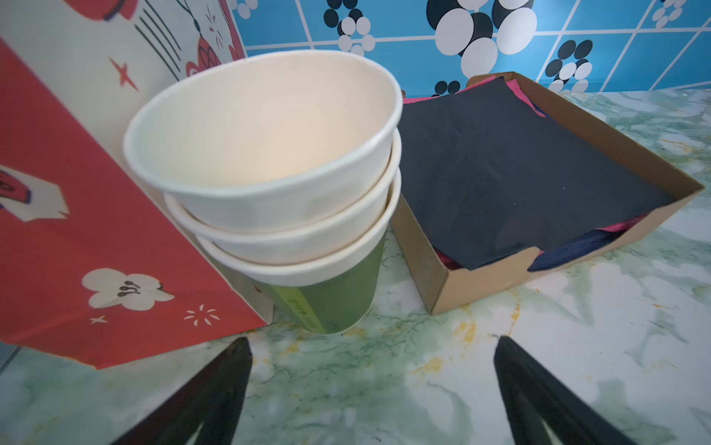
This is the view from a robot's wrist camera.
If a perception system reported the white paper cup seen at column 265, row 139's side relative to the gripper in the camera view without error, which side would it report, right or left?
Left
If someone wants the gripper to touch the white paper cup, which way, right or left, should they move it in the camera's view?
Left
